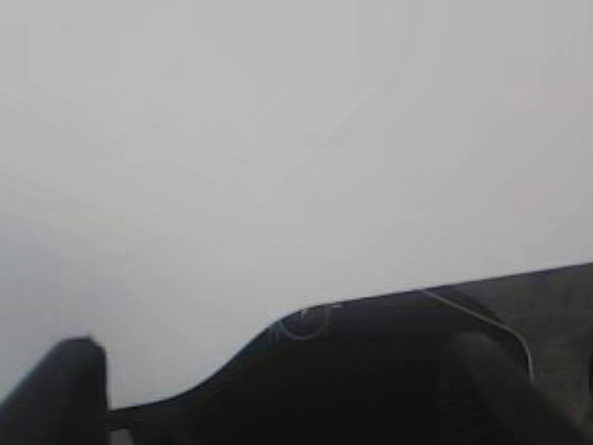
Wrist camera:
> how far is it the point at (326, 441) to the point at (339, 227)
Answer in meters.
Roughly 0.49 meters.
> What is the depth value of the point at (144, 243)? Answer in meters.
Roughly 0.35 meters.
> Tell me how far into the scene the point at (466, 419) sits, measured from the camera. Answer in meters.
Roughly 0.11 meters.
